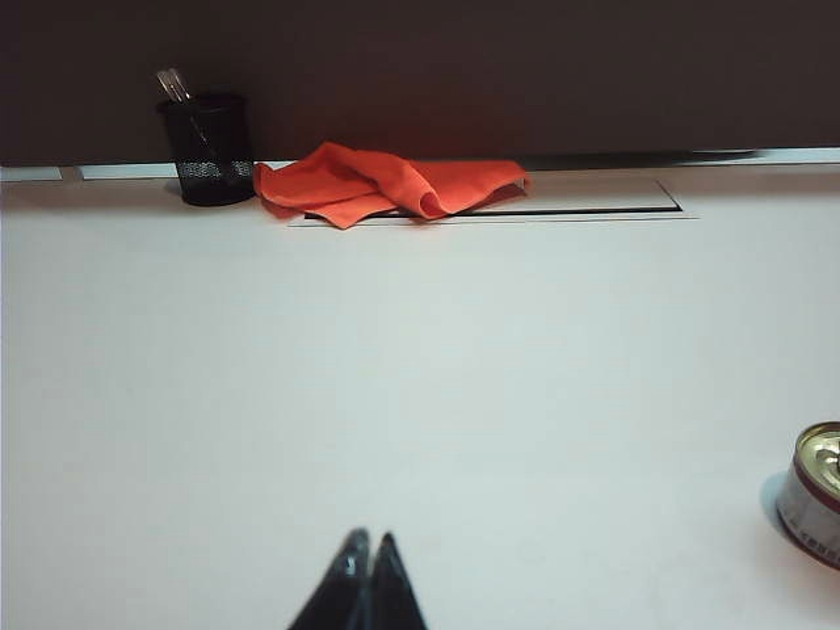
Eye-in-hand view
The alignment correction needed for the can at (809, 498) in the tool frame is 17 cm to the right and 11 cm down.
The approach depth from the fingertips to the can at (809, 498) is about 12 cm.
